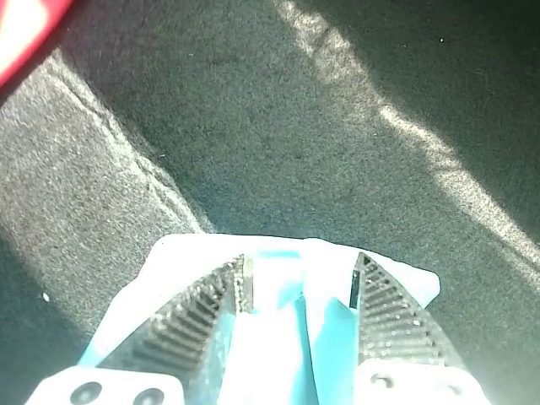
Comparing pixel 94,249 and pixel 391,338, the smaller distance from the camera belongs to pixel 391,338.
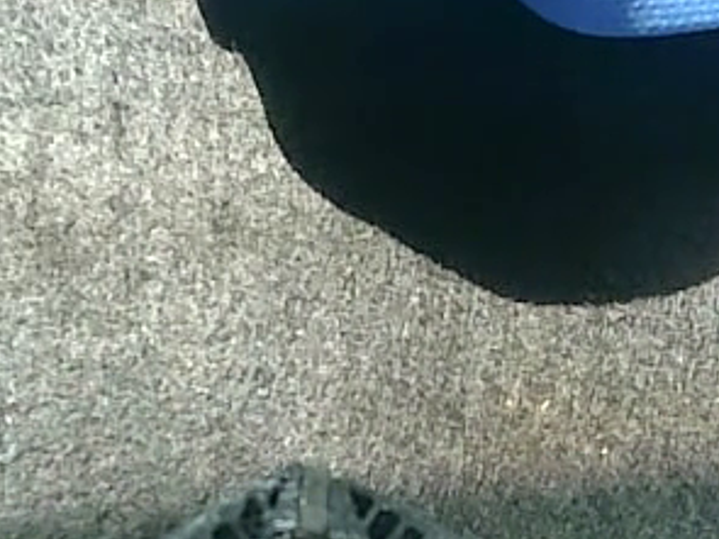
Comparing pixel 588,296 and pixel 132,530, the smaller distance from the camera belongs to pixel 132,530.
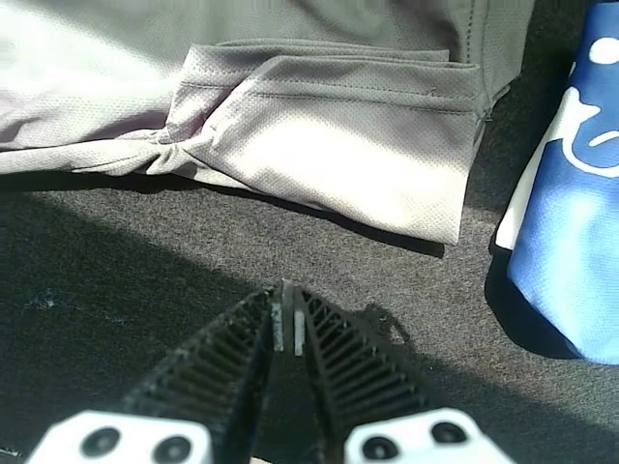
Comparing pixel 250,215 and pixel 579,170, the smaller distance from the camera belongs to pixel 579,170.
